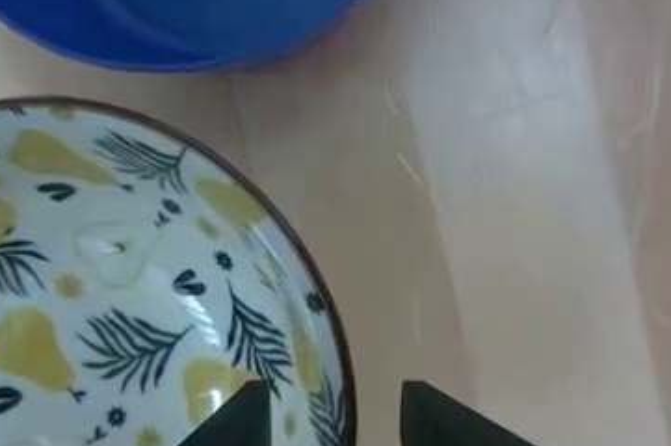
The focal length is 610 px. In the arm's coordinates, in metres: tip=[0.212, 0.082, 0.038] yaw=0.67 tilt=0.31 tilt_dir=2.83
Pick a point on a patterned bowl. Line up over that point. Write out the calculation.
Patterned bowl: pixel (58, 281)
Going straight down, the gripper lands at: (353, 349)
Error right in the image ≈ -0.064 m
Error up in the image ≈ 0.019 m
Image right, in the arm's axes = (cos(yaw), sin(yaw)) = (cos(0.67), sin(0.67)) = (0.784, 0.621)
Image up, in the arm's axes = (-sin(yaw), cos(yaw)) = (-0.621, 0.784)
Move = error right · image right + error up · image up = -0.064 · (0.784, 0.621) + 0.019 · (-0.621, 0.784) = (-0.062, -0.025) m
New position = tip + move = (0.212, 0.082) + (-0.062, -0.025) = (0.150, 0.057) m
Length of the move = √((-0.062)² + (-0.025)²) = 0.067 m
Lined up before moving (within 0.02 m)? 0.067 ≥ 0.02, so no
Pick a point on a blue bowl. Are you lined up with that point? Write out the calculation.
Blue bowl: pixel (95, 17)
Going straight down, the gripper lands at: (353, 349)
Error right in the image ≈ -0.065 m
Error up in the image ≈ 0.085 m
Image right, in the arm's axes = (cos(yaw), sin(yaw)) = (cos(0.67), sin(0.67)) = (0.784, 0.621)
Image up, in the arm's axes = (-sin(yaw), cos(yaw)) = (-0.621, 0.784)
Move = error right · image right + error up · image up = -0.065 · (0.784, 0.621) + 0.085 · (-0.621, 0.784) = (-0.104, 0.026) m
New position = tip + move = (0.212, 0.082) + (-0.104, 0.026) = (0.108, 0.108) m
Length of the move = √((-0.104)² + 0.026²) = 0.107 m
Lined up (within 0.02 m)? 0.107 ≥ 0.02, so no
